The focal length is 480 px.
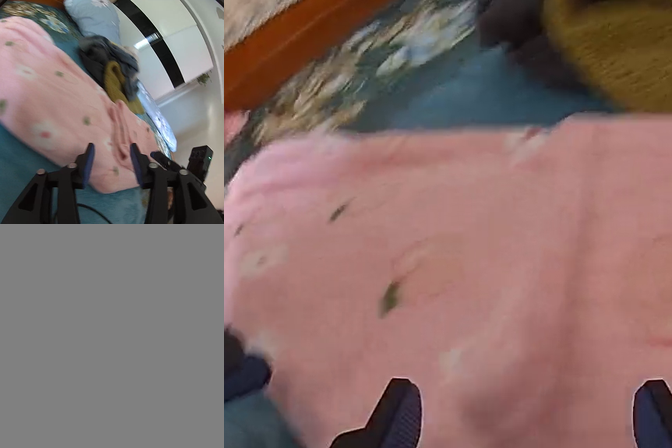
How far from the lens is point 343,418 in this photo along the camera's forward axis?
0.684 ft

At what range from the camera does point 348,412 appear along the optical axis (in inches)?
8.26

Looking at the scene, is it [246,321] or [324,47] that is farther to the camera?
[324,47]

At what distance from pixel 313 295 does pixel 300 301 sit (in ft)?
0.035

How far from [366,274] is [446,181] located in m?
0.075

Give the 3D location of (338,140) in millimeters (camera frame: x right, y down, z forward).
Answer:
(-95, -72, 400)

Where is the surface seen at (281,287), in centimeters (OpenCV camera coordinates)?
(-11.0, 3.9, 29.7)

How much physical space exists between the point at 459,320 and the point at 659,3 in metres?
0.255

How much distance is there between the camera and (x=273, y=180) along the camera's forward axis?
15.82 inches

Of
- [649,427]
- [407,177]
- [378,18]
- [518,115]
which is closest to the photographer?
[649,427]

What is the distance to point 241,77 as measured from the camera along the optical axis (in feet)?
2.795

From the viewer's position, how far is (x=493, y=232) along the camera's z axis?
0.238 meters

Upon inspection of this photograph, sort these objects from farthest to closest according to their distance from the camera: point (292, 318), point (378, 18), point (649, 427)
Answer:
point (378, 18) → point (292, 318) → point (649, 427)

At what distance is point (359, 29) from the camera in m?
0.909

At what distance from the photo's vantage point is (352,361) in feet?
0.752

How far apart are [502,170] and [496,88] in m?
0.201

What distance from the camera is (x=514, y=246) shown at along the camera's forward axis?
0.724ft

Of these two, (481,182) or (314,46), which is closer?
(481,182)

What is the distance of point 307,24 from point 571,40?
75.6 centimetres

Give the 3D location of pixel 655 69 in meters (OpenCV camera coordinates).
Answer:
(0.133, -0.104, 0.281)

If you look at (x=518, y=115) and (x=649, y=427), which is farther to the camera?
(x=518, y=115)

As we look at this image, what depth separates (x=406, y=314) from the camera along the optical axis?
0.232 meters

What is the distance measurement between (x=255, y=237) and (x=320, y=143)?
0.104m
